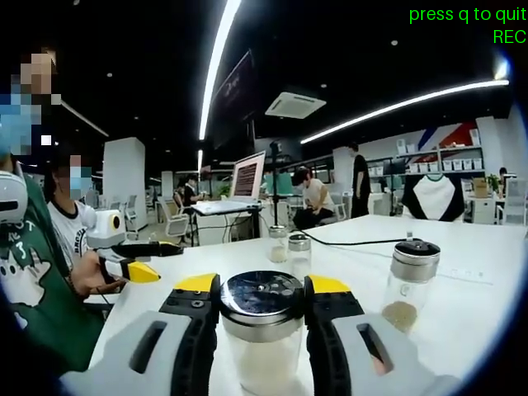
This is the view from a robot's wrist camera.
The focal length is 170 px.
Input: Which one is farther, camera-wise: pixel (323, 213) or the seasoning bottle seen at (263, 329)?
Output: pixel (323, 213)
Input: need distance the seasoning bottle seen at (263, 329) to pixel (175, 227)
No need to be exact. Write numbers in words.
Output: eight feet
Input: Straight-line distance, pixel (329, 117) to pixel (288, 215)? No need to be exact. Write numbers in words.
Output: nine feet
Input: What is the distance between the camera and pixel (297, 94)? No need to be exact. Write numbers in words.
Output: eight feet
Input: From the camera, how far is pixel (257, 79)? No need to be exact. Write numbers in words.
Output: two feet
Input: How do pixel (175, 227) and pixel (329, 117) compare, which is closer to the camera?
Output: pixel (175, 227)
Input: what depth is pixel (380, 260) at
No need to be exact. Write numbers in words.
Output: one foot
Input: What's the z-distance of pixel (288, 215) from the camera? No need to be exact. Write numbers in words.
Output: eight feet
